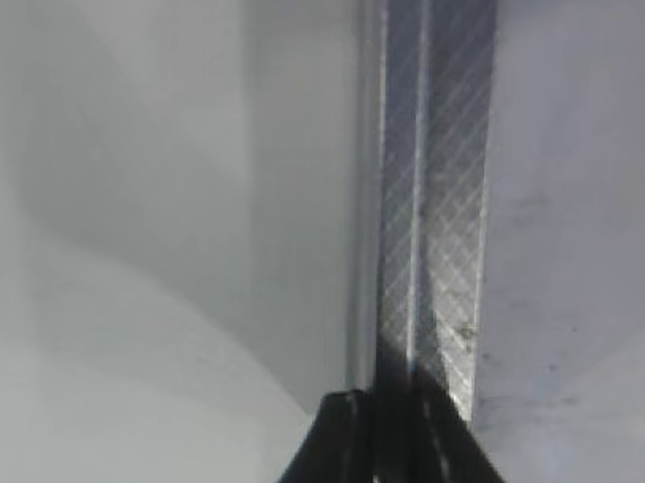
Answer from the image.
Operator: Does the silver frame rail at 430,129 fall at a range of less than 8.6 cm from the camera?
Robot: nope
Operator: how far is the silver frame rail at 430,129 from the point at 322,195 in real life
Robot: 1.9 cm
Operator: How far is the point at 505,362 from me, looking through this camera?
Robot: 12.5 cm
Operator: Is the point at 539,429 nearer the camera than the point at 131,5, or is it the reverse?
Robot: the point at 131,5
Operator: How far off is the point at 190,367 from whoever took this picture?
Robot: 12.4 cm
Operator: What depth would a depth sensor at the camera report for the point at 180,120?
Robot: 11.0 cm
